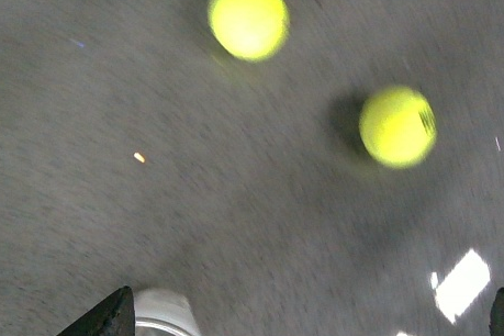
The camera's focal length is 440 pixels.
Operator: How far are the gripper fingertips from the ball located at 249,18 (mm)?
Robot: 352 millimetres
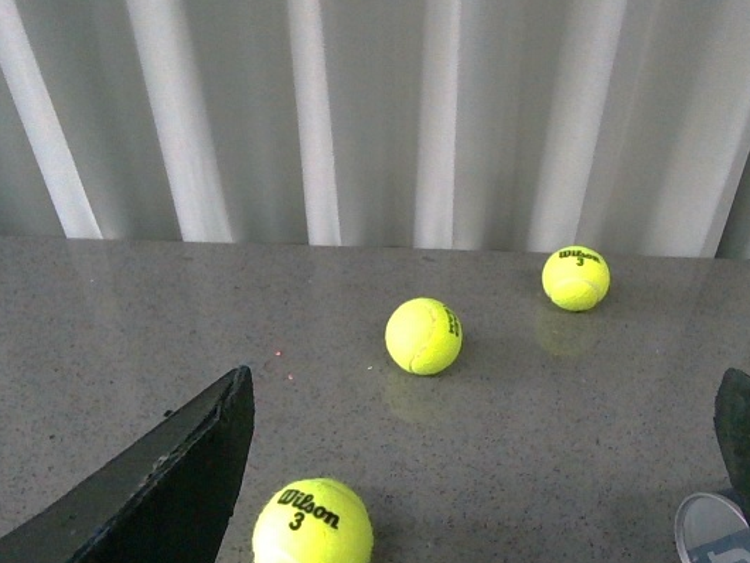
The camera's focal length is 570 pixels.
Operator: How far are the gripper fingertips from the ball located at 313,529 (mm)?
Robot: 251 millimetres
